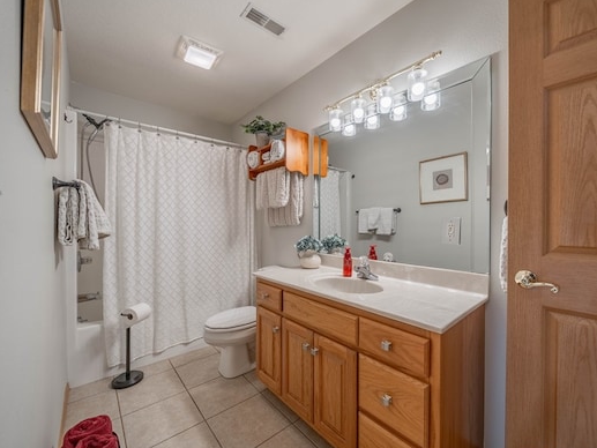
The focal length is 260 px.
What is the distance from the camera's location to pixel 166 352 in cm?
233

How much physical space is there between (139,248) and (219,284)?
760 mm

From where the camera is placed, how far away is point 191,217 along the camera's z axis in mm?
2452

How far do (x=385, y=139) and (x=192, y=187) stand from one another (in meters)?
1.75

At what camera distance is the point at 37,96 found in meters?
0.72

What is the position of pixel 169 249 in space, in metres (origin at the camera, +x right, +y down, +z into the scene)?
(-1.10, 0.22, 2.35)

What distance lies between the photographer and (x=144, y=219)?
224 centimetres

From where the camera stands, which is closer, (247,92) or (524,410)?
(524,410)

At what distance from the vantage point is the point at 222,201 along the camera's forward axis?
2.62m

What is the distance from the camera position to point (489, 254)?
117 centimetres

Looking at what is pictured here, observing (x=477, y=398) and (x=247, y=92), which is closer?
(x=477, y=398)

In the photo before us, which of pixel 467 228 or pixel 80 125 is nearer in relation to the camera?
pixel 467 228

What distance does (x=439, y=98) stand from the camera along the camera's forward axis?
134 centimetres

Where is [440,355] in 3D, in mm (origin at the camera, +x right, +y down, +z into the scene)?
(497, 453, 858)

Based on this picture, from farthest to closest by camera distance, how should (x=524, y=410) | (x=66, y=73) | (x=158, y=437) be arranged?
1. (x=66, y=73)
2. (x=158, y=437)
3. (x=524, y=410)

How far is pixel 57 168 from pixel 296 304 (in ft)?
4.85

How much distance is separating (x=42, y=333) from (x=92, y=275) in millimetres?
1764

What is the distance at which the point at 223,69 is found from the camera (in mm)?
2182

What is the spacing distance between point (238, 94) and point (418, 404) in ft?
8.99

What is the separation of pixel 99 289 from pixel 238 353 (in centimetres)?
150

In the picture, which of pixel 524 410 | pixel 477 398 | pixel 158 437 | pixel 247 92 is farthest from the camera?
pixel 247 92

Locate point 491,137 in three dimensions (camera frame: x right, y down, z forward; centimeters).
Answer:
(92, -41, 115)

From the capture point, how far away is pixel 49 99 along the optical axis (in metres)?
0.99
